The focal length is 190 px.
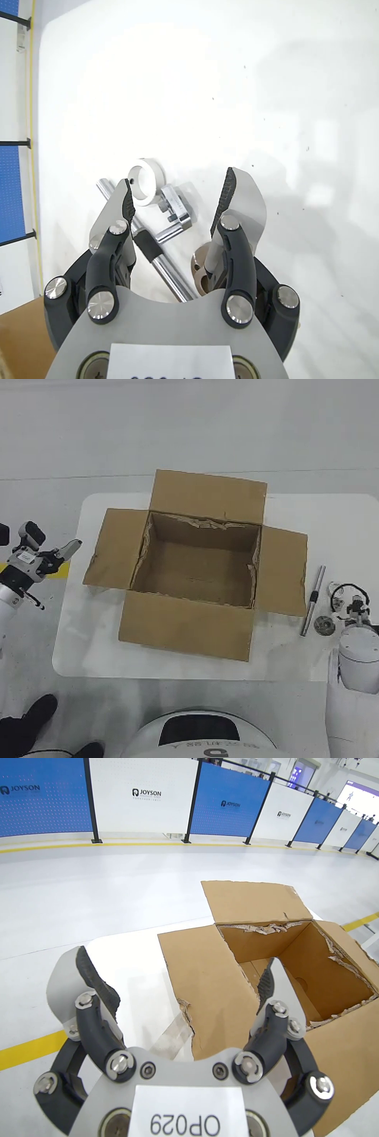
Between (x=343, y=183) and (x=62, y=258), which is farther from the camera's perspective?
(x=62, y=258)

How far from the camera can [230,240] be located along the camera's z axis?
7.6 cm

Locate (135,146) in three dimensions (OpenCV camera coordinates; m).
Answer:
(-0.064, -0.049, 0.205)

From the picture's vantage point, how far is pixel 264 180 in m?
0.136

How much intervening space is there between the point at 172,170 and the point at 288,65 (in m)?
0.121

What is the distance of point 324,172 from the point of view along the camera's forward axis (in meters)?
0.115

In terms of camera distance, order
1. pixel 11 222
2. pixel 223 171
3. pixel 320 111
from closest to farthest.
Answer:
pixel 320 111 → pixel 223 171 → pixel 11 222

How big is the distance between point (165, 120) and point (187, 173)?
5.6 cm

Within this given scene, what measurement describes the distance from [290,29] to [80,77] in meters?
0.265

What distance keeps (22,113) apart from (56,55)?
8.954 ft

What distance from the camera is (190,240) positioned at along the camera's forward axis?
185 mm

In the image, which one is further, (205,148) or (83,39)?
(83,39)

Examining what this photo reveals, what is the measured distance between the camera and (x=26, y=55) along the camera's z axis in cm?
189.3

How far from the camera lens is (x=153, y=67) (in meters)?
0.170

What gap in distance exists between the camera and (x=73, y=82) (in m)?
0.256

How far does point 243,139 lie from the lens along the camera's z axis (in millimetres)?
138

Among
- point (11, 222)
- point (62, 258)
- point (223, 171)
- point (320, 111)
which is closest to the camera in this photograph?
point (320, 111)

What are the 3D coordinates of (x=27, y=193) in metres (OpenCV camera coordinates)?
(-2.321, 0.070, 2.466)

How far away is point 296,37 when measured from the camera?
0.107 metres

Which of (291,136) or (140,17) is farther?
(140,17)

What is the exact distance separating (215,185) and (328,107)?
0.092 meters

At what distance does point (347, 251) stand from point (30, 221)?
3542 mm

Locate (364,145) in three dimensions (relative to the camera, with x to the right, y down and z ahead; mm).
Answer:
(97, -24, 102)
